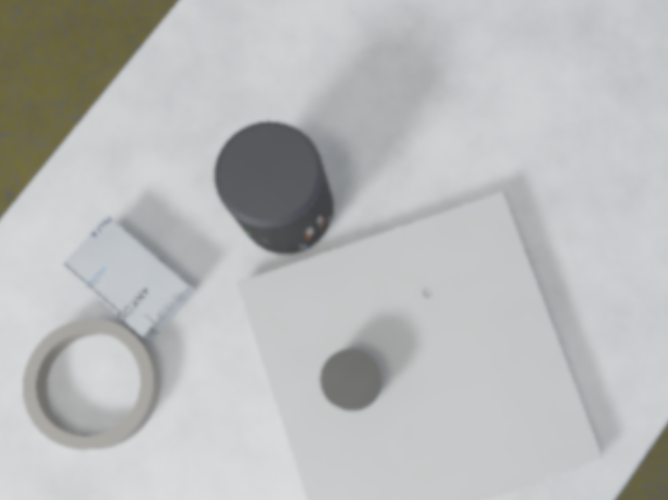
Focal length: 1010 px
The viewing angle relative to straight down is 11°.
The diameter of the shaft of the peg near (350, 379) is 4.4 cm.
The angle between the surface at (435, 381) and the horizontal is 0°.
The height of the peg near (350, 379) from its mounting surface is 3.2 cm.
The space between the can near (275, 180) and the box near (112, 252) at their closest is 5.6 cm.
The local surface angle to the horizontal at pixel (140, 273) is 0°.
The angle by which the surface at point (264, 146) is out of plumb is 90°.
